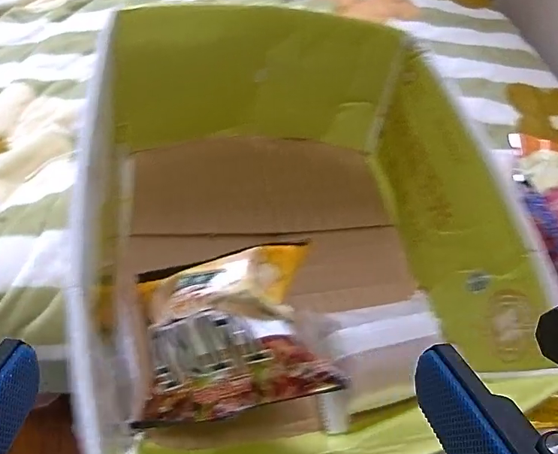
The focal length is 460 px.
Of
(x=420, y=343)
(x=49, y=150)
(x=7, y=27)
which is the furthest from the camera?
(x=7, y=27)

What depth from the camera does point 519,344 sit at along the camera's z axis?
0.851 ft

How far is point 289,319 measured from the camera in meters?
0.254

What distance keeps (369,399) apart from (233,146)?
24.0cm

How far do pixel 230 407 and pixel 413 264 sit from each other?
20.9 cm

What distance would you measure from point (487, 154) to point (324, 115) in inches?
6.57

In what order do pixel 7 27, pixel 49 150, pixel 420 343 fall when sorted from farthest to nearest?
pixel 7 27 > pixel 49 150 > pixel 420 343

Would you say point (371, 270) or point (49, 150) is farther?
point (49, 150)

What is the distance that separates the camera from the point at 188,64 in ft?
1.134

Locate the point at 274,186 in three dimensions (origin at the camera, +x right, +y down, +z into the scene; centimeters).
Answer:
(-0.4, -3.5, 38.9)

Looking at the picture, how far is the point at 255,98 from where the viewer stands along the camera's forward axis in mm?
390

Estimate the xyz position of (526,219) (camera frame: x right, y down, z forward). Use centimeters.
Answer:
(15.8, -0.4, 26.5)

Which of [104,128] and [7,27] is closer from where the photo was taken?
[104,128]

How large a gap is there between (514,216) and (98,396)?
0.847 ft

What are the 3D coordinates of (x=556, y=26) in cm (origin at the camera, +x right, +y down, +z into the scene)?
(84.6, -58.3, 110.7)

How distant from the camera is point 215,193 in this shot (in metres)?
0.372

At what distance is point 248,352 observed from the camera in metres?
0.234

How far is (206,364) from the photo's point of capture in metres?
0.235

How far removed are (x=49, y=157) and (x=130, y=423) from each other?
0.491 meters

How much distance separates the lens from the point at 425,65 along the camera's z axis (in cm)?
35.5

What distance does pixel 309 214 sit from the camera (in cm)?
38.2

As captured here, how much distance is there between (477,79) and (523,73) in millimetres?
185

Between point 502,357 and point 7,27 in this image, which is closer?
point 502,357
